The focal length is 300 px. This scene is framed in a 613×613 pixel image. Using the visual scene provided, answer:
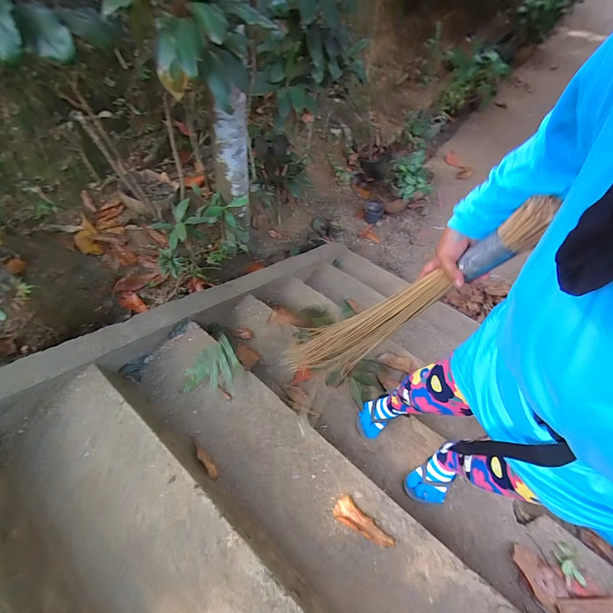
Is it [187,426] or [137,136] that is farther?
[137,136]

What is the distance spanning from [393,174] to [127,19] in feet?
5.994

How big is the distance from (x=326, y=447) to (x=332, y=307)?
2.554ft

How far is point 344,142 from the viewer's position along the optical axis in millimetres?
2586

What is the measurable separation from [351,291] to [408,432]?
926mm

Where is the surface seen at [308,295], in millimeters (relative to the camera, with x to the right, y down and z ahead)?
(10, -59, 1592)

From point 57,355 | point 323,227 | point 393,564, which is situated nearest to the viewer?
point 393,564

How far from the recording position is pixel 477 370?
1.745 ft

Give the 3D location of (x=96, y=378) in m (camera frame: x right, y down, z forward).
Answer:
(-0.613, 0.210, 0.872)

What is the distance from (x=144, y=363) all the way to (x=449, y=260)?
1021 mm

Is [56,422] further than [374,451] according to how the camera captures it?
No

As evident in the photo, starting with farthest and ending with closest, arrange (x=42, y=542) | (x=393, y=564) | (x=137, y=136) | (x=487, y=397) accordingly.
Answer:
(x=137, y=136) → (x=393, y=564) → (x=42, y=542) → (x=487, y=397)

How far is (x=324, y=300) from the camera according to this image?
1.598m

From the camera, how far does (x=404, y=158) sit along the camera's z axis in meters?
2.394

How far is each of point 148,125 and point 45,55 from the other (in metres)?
1.023

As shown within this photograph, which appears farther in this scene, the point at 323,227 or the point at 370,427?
the point at 323,227

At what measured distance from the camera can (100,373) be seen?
2.913 feet

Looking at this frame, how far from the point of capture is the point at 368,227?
245.3 cm

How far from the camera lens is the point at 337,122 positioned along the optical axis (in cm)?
248.9

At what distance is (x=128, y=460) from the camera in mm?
772

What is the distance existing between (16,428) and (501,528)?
4.701ft

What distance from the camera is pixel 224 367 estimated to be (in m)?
0.998

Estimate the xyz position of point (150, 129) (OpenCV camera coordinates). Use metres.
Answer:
(-0.852, -0.968, 1.636)
